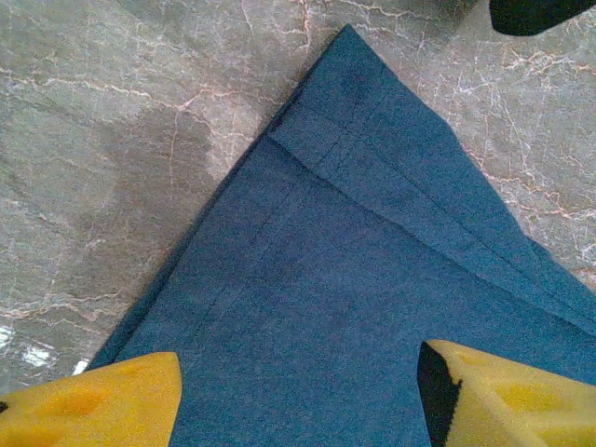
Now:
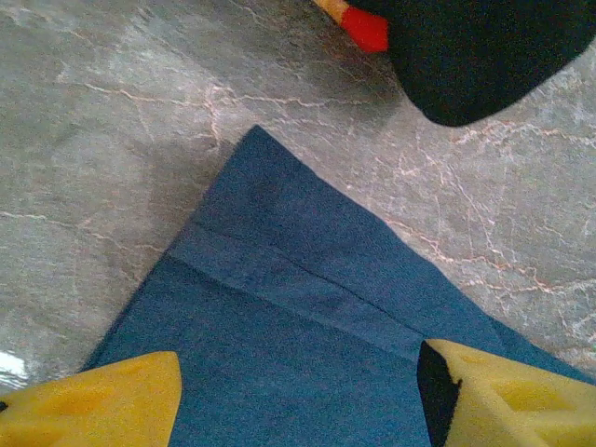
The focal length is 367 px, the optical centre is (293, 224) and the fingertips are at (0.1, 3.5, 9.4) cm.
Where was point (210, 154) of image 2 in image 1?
[301, 50]
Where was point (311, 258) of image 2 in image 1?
[390, 154]
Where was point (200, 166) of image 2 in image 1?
[292, 61]
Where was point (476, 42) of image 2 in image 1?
out of view
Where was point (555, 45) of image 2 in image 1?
out of view
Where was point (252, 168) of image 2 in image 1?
[344, 62]
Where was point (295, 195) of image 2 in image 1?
[379, 93]
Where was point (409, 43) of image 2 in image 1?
out of view
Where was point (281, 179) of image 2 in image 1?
[368, 77]
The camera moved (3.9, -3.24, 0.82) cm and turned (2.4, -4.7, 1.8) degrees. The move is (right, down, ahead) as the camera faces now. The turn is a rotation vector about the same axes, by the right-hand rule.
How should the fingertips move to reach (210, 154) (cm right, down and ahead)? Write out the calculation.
Same point in image 1: (301, 50)
Lens distortion: small
With the camera's turn undone = (301, 50) rotated by (-2.4, 4.7, -1.8) degrees = (326, 67)
Parallax in x = 326 - 210 = 116 px
Pixels from centre = 326 - 293 = 33 px
Depth = (focal length * move right - pixels from centre * move ahead) / parallax = (367 * 3.9 - 33 * 0.82) / 116 = (1431.3 - 27.06) / 116 = 1404.24 / 116 = 12.1 cm
Right of the camera = (x - centre x) * depth / focal length = (210 - 293) * 12.1 / 367 = -2.7 cm
Down from the camera = (y - centre y) * depth / focal length = (154 - 224) * 12.1 / 367 = -2.3 cm
From the fingertips = (right, down, depth) - fingertips = (-2.7, -2.3, 12.1) - (0.1, 3.5, 9.4) = (-2.8, -5.8, 2.7) cm
Is that point where the fingertips would close? no
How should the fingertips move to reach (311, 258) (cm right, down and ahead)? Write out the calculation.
Same point in image 1: (390, 154)
Lens distortion: small
With the camera's turn undone = (390, 154) rotated by (-2.4, 4.7, -1.8) degrees = (420, 165)
Parallax in x = 420 - 311 = 109 px
Pixels from centre = 420 - 293 = 127 px
Depth = (focal length * move right - pixels from centre * move ahead) / parallax = (367 * 3.9 - 127 * 0.82) / 109 = (1431.3 - 104.14) / 109 = 1327.16 / 109 = 12.2 cm
Right of the camera = (x - centre x) * depth / focal length = (311 - 293) * 12.2 / 367 = 0.6 cm
Down from the camera = (y - centre y) * depth / focal length = (258 - 224) * 12.2 / 367 = 1.1 cm
From the fingertips = (right, down, depth) - fingertips = (0.6, 1.1, 12.2) - (0.1, 3.5, 9.4) = (0.5, -2.4, 2.8) cm
Is that point where the fingertips would close? no
